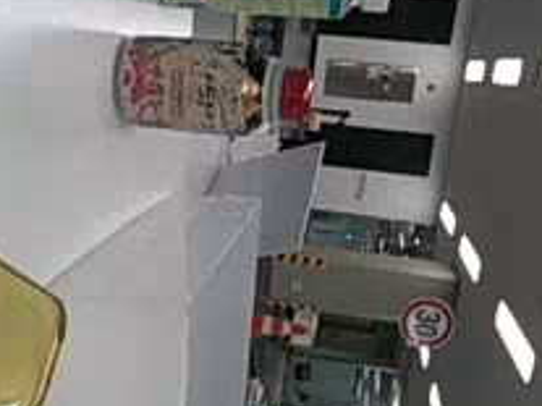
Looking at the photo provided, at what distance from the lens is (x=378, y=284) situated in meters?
7.834

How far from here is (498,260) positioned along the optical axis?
5982 millimetres

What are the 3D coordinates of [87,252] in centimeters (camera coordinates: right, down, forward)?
(-12.4, 3.4, 37.9)

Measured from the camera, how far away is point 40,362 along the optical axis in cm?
23.4

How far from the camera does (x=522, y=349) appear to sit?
15.958ft

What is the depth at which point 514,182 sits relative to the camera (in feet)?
19.378

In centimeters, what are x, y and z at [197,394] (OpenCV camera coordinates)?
(-8.2, 21.4, 62.0)

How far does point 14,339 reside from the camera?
0.213 m

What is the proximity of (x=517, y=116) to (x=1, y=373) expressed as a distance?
656.9cm

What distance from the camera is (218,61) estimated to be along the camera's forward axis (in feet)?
1.259

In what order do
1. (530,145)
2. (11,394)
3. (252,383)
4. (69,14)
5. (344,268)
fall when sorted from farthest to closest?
(344,268) > (530,145) > (252,383) > (69,14) > (11,394)

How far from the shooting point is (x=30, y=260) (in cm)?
30.7

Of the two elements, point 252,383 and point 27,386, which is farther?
point 252,383

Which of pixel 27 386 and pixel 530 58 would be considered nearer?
pixel 27 386

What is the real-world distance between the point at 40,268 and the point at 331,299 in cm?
788.6

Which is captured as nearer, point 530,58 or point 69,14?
point 69,14

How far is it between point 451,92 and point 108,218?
9.530m

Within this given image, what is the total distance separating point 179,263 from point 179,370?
0.258 ft

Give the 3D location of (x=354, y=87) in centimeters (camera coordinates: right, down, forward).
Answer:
(139.2, -192.0, 964.4)

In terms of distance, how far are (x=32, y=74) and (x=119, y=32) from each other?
115 mm

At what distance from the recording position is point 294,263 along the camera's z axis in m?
7.967

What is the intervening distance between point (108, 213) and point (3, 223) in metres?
0.131

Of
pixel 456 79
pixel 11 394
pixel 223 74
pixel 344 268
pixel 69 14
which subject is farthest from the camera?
pixel 456 79
